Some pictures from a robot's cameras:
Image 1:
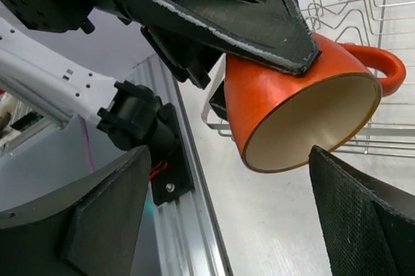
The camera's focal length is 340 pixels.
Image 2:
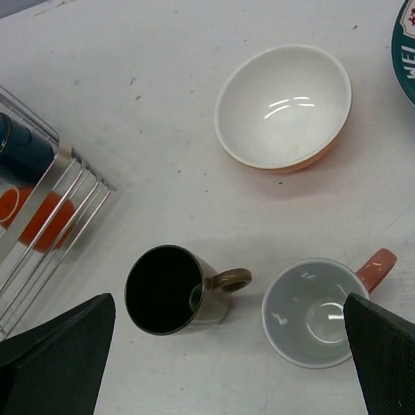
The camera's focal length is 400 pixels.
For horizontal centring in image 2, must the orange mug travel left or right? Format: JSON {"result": "right"}
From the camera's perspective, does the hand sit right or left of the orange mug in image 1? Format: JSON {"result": "left"}
